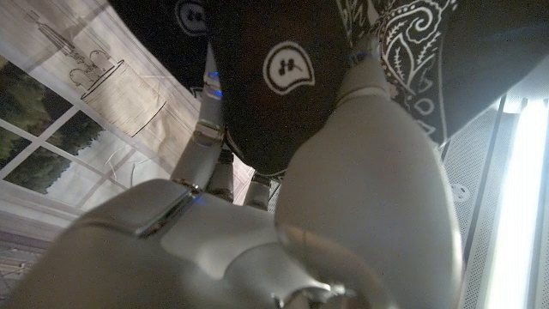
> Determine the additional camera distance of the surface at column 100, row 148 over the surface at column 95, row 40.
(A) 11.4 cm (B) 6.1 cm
(B)
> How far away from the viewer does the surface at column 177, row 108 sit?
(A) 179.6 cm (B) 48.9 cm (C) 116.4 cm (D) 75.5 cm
(B)
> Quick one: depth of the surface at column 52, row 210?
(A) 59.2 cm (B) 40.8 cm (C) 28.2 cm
(B)
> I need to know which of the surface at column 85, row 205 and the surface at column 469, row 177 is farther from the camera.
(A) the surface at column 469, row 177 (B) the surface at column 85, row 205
(A)
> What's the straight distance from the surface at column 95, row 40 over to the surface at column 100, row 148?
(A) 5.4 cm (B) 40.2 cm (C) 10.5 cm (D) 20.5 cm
(D)
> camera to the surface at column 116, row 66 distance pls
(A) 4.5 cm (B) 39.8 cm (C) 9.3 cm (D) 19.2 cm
(B)
